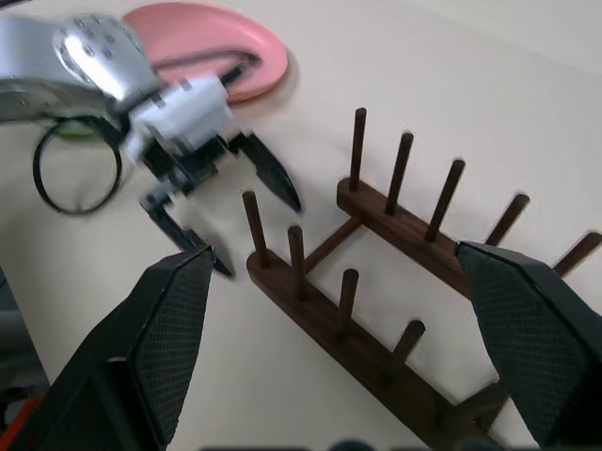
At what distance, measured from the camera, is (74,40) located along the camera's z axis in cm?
22.8

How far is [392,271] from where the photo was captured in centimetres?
27.2

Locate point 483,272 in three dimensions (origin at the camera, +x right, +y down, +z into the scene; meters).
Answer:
(0.047, 0.012, 0.093)

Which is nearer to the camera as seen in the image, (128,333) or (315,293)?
(128,333)

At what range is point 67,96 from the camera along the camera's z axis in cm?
24.0

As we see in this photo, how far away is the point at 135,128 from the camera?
23.0 centimetres

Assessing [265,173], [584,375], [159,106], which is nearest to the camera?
[584,375]

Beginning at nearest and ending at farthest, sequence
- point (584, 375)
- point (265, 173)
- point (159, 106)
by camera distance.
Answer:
point (584, 375) → point (159, 106) → point (265, 173)

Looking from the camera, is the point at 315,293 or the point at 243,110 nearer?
the point at 315,293

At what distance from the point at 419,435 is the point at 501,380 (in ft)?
0.51

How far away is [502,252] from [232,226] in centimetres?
23.2

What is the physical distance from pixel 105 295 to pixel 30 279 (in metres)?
0.07

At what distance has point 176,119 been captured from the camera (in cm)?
20.6

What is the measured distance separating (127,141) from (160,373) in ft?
0.73

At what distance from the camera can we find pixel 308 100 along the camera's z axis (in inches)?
15.52

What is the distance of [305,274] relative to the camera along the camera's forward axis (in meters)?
0.25

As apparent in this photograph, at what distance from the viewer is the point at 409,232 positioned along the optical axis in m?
0.27

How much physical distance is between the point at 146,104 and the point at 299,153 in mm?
143

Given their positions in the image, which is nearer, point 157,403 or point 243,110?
point 157,403

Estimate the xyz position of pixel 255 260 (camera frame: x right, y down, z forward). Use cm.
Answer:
(-3.1, 2.6, 27.4)

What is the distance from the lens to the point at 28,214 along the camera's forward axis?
12.42 inches

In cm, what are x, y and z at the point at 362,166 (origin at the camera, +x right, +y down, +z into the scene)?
(5.8, -5.3, 33.4)

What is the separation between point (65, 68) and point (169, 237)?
5.04 inches
